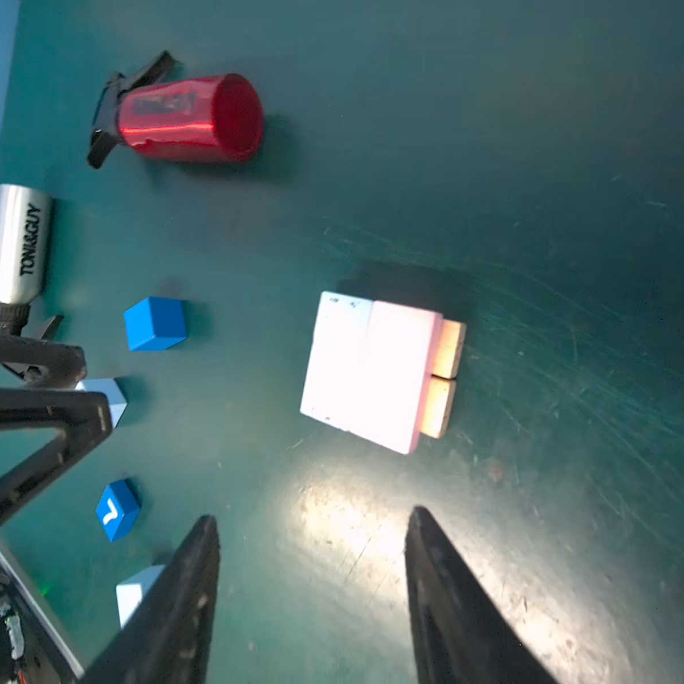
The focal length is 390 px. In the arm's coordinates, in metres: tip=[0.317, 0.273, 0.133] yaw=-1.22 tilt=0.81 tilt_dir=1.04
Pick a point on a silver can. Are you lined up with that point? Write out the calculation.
Silver can: pixel (21, 249)
Where the gripper would land if lowered straight down: (296, 534)
Offset right in the picture ≈ -0.388 m
Offset up in the picture ≈ 0.148 m
Picture right, in the arm's axes = (cos(yaw), sin(yaw)) = (cos(-1.22), sin(-1.22)) = (0.344, -0.939)
Picture up, in the arm's axes = (-sin(yaw), cos(yaw)) = (0.939, 0.344)
Move = offset right · picture right + offset up · picture up = -0.388 · (0.344, -0.939) + 0.148 · (0.939, 0.344) = (0.006, 0.415) m
New position = tip + move = (0.317, 0.273) + (0.006, 0.415) = (0.323, 0.688) m
Distance to move = √(0.006² + 0.415²) = 0.415 m
Lined up (within 0.02 m)? 0.415 ≥ 0.02, so no
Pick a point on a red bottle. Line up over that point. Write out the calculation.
Red bottle: pixel (190, 117)
Where the gripper would land if lowered straight down: (296, 534)
Offset right in the picture ≈ -0.121 m
Offset up in the picture ≈ 0.179 m
Picture right, in the arm's axes = (cos(yaw), sin(yaw)) = (cos(-1.22), sin(-1.22)) = (0.344, -0.939)
Picture up, in the arm's axes = (-sin(yaw), cos(yaw)) = (0.939, 0.344)
Move = offset right · picture right + offset up · picture up = -0.121 · (0.344, -0.939) + 0.179 · (0.939, 0.344) = (0.126, 0.175) m
New position = tip + move = (0.317, 0.273) + (0.126, 0.175) = (0.443, 0.448) m
Distance to move = √(0.126² + 0.175²) = 0.216 m
Already lined up (within 0.02 m)? 0.216 ≥ 0.02, so no
